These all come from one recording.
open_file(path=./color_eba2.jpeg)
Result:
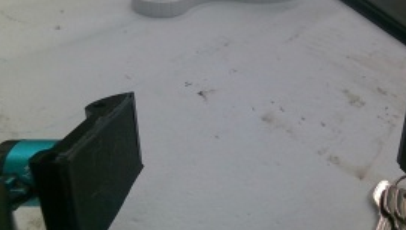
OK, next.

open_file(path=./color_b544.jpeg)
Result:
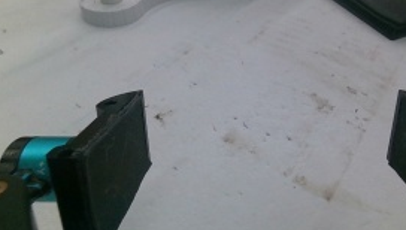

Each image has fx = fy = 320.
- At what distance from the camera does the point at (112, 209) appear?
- It's roughly 8.5 cm from the lens.
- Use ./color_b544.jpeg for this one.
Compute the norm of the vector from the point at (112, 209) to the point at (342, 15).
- Around 32.2 cm, point to point.
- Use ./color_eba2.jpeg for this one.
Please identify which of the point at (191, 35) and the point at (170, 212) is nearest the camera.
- That would be the point at (170, 212).
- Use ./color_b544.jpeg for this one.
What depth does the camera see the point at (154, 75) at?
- 25.6 cm.
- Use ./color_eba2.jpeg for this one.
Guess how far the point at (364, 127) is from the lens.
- The camera is 21.5 cm from the point at (364, 127).
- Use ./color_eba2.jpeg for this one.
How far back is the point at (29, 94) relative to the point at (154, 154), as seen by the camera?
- My estimate is 3.7 cm.
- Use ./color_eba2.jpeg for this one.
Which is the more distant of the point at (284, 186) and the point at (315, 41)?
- I think the point at (315, 41).
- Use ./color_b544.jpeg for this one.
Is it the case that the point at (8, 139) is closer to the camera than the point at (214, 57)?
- Yes
